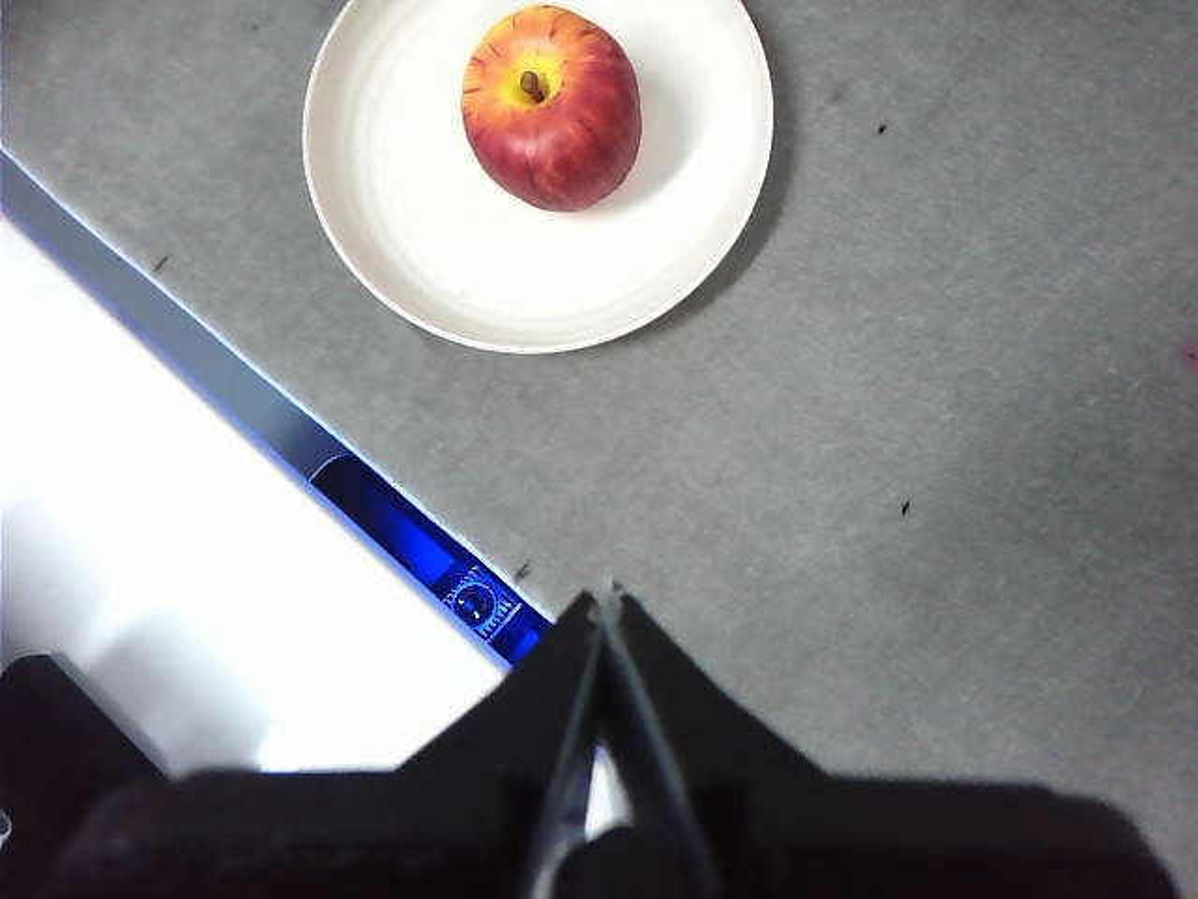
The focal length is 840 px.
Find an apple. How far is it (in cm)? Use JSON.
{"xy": [551, 98], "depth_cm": 31.5}
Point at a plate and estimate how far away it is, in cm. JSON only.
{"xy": [493, 272], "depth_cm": 37.3}
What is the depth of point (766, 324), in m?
0.36
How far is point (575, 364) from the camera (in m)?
0.37
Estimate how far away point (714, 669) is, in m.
0.35
